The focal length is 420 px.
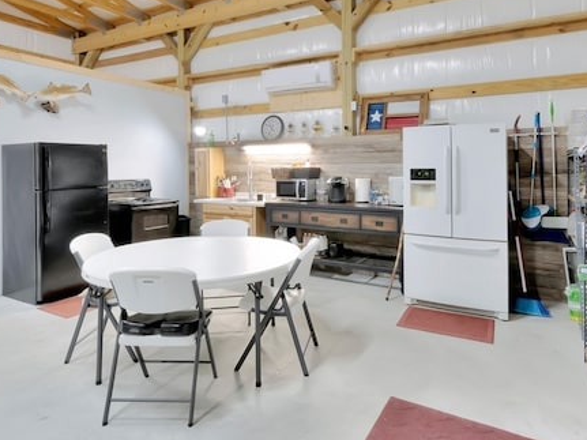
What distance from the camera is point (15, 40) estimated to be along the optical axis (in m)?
6.91

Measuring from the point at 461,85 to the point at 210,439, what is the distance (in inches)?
160

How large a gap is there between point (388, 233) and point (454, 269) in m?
0.76

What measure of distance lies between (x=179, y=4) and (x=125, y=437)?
5.91 meters

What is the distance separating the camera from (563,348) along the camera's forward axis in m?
2.95

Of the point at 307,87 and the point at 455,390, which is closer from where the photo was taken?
the point at 455,390

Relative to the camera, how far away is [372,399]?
7.77ft

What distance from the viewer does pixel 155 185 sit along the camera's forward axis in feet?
20.2

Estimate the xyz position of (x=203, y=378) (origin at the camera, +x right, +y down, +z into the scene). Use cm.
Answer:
(-55, 98, 266)

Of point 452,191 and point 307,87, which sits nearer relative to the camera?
point 452,191

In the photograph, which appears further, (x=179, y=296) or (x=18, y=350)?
(x=18, y=350)

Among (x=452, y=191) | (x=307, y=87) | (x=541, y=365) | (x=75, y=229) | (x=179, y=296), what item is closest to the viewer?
(x=179, y=296)

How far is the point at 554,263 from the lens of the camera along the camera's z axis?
4.02 metres

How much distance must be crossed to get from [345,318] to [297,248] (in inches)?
40.9

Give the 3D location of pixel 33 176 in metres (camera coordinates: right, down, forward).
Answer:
(-2.50, -0.43, 4.12)

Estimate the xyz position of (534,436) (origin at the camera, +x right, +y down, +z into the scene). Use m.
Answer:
(1.17, 1.04, 2.01)

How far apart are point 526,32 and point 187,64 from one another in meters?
4.68

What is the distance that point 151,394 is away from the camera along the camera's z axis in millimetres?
2498

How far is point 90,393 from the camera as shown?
8.26 ft

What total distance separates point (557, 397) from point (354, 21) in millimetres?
4275

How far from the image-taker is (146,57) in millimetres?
6963

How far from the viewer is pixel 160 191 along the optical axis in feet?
20.4

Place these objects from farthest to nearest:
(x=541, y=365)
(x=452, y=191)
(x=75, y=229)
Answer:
(x=75, y=229) > (x=452, y=191) > (x=541, y=365)
